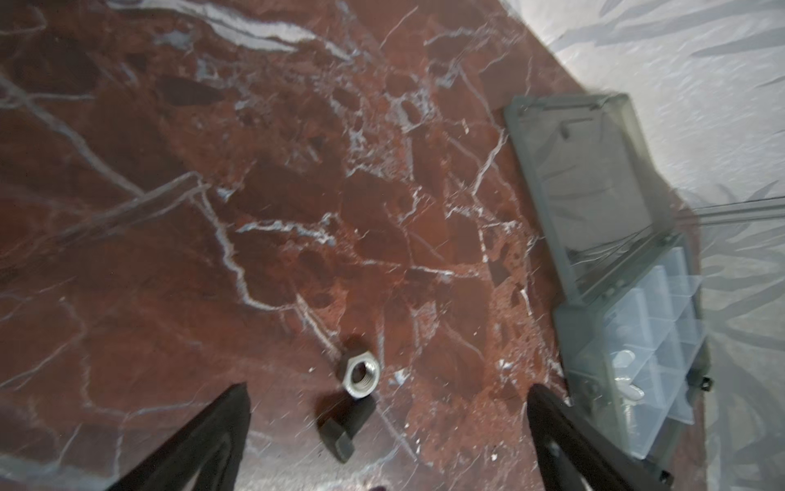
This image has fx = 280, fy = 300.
gripper to the black screw seen at (346, 429) move?? left right up down fwd back
(in mm)
Left by 25 millimeters; down by 73 millimeters; forward by 36 millimeters.

